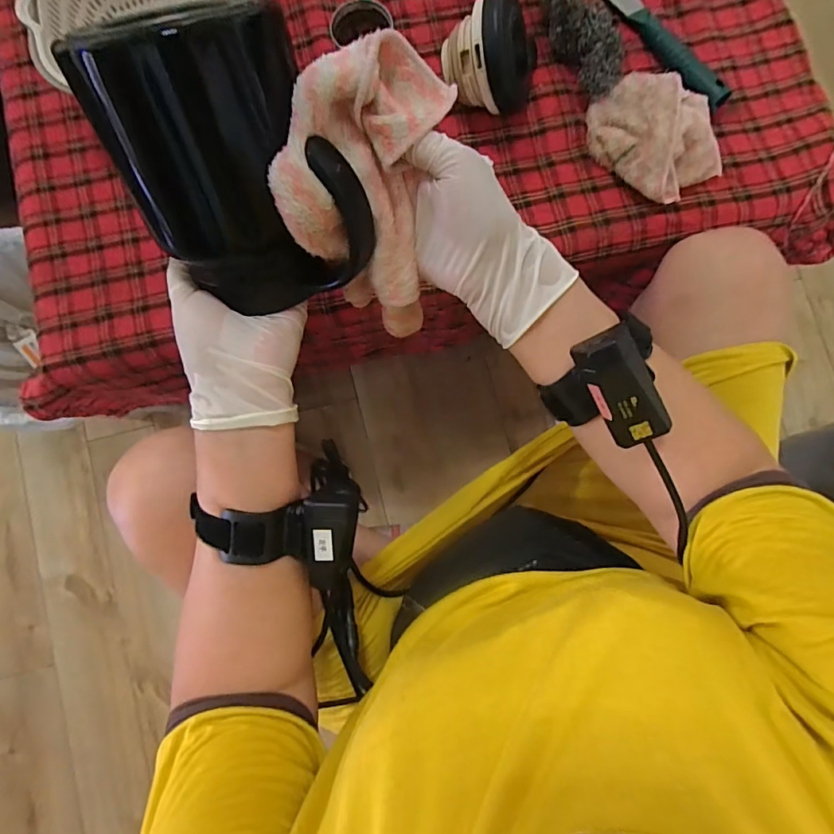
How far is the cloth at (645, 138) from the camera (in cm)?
43.6
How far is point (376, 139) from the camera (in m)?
0.262
